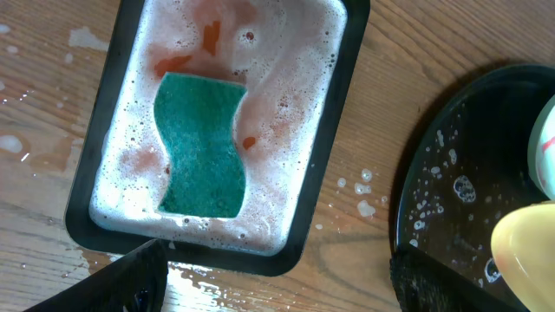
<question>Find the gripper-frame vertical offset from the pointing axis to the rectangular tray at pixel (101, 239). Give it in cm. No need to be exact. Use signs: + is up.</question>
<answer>-8</answer>
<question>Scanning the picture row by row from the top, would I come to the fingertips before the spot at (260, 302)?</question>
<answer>yes</answer>
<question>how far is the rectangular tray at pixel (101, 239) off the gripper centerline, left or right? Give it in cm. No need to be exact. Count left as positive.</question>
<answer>+14</answer>
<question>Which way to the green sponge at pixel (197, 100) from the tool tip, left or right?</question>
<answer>left</answer>
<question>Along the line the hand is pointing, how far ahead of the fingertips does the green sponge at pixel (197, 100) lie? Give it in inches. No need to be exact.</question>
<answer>6</answer>
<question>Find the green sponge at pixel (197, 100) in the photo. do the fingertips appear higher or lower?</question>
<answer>lower</answer>
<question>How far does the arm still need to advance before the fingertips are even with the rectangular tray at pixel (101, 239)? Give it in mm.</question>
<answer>96</answer>
